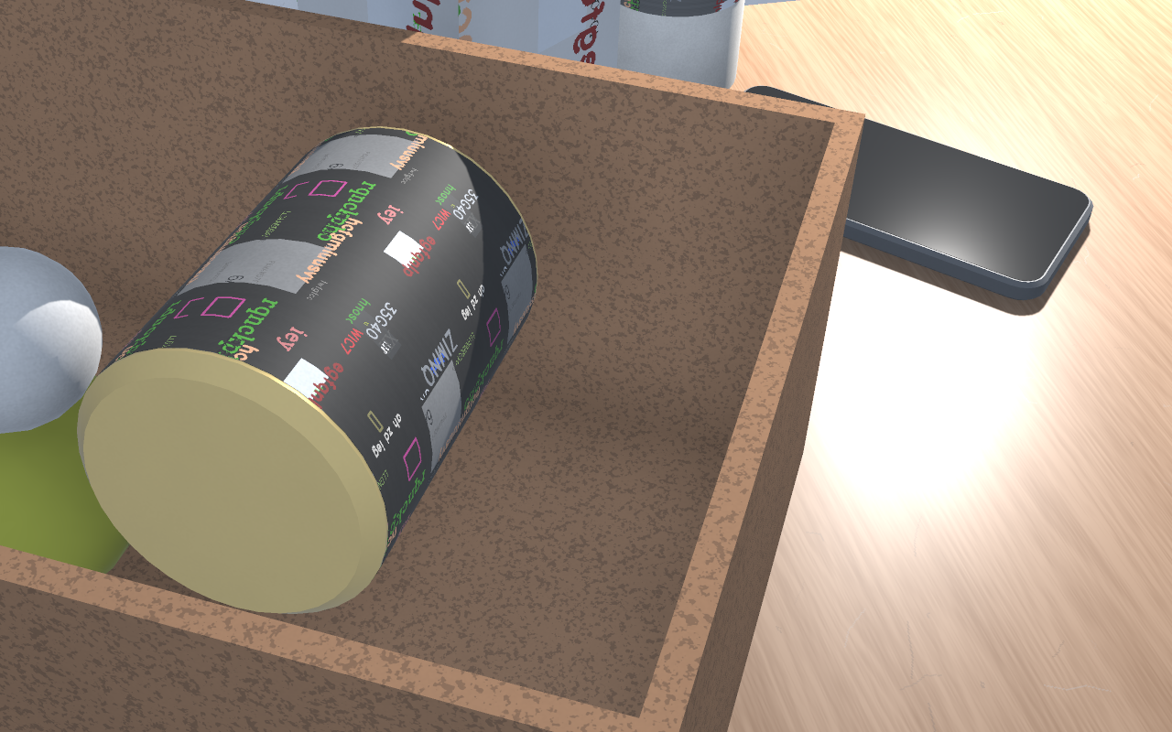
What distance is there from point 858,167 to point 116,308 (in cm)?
27.1

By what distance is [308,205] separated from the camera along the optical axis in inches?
13.85

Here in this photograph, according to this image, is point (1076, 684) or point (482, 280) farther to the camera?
point (1076, 684)

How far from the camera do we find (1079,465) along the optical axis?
456mm

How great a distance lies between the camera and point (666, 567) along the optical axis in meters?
0.415

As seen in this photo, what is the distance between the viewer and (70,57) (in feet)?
1.417

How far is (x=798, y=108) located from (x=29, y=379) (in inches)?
7.67

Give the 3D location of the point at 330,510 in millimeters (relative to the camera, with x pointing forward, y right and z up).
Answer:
(314, -54, -30)

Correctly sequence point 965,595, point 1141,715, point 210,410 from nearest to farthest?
1. point 210,410
2. point 1141,715
3. point 965,595

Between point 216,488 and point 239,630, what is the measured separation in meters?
0.078

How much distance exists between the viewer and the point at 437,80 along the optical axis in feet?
1.311

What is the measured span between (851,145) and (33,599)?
215 mm

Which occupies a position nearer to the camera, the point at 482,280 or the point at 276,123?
the point at 482,280

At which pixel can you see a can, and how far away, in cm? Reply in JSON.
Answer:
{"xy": [312, 373], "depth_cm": 30.8}

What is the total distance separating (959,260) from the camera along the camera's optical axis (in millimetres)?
519

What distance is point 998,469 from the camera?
453mm

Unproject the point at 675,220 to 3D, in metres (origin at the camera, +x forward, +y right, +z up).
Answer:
(0.406, 0.024, 0.039)

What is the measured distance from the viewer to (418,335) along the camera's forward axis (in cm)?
33.6
